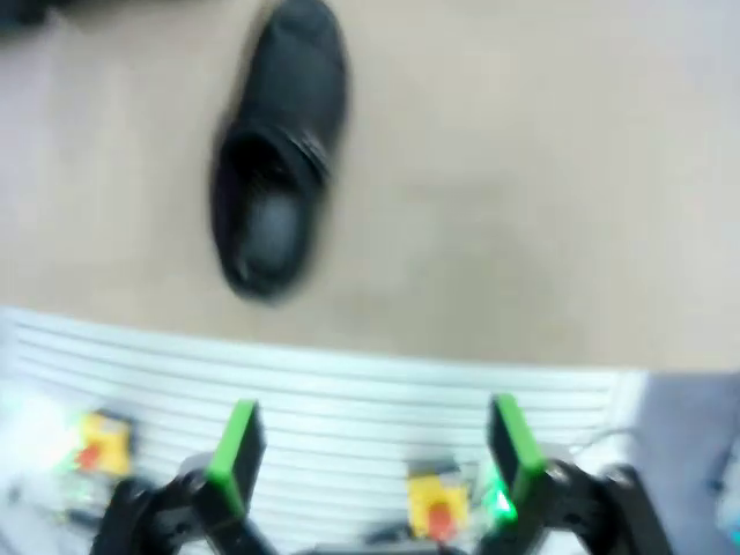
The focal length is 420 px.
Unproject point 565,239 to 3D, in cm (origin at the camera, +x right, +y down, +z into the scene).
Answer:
(17.6, -4.1, 34.9)

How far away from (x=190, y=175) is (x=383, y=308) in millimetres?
210

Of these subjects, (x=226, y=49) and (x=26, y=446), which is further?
(x=26, y=446)

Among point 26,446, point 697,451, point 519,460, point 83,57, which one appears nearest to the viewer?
point 519,460

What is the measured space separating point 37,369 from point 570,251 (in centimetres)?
78.8

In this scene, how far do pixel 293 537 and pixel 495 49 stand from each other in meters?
0.707

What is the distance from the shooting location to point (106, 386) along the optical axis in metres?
0.541

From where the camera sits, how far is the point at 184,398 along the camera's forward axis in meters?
0.539

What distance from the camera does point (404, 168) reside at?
34.1 centimetres

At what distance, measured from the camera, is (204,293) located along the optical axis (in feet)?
1.201

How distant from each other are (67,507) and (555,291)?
2.675 feet

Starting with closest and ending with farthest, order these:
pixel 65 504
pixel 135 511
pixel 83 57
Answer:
1. pixel 135 511
2. pixel 83 57
3. pixel 65 504

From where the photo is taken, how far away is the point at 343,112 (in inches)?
12.64

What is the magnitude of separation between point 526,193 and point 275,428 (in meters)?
0.431

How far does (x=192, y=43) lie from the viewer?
1.051ft

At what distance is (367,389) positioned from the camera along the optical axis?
0.526m

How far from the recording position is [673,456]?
4.232 ft

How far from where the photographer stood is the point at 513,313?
36.4 centimetres

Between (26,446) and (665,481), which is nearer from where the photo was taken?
(26,446)

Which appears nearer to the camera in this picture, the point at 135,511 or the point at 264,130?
the point at 135,511

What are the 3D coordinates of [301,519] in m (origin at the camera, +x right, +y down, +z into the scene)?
(-0.107, 0.363, 0.576)

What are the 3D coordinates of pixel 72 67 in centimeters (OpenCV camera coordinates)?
(-31.7, -23.2, 32.2)

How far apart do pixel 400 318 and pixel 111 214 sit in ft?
0.971
